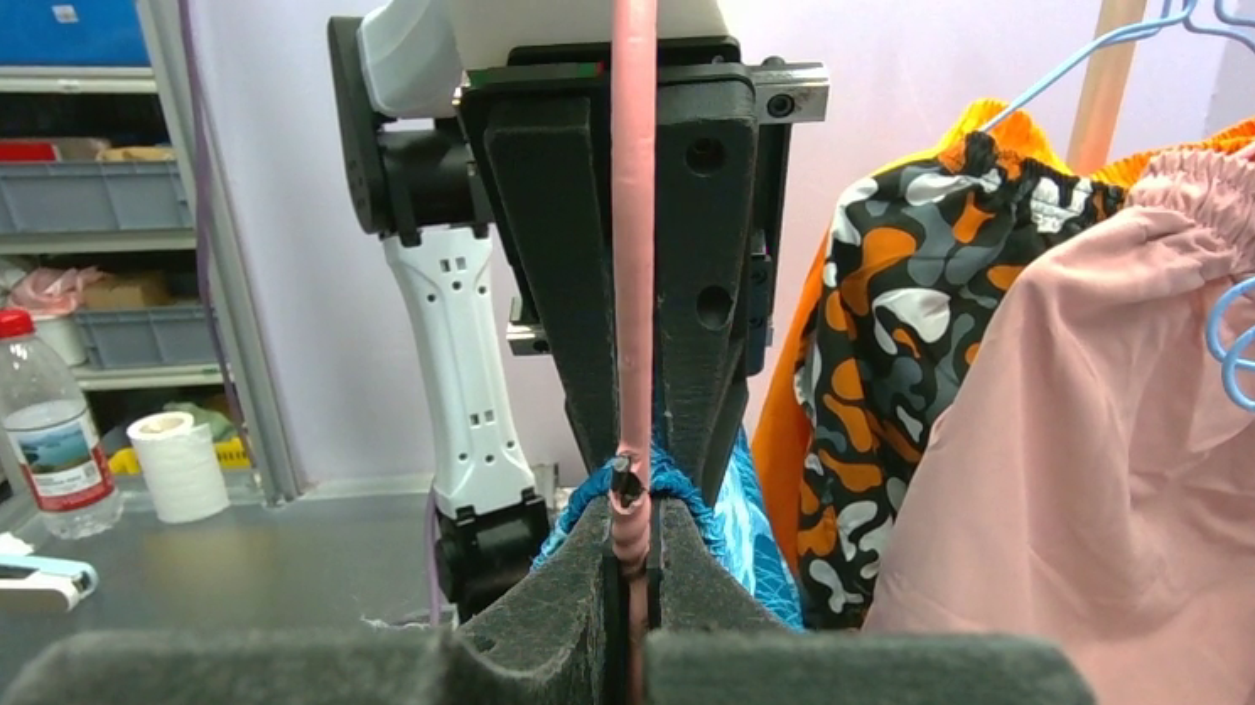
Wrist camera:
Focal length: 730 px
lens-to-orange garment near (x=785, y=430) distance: 462 mm
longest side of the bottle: 233 mm
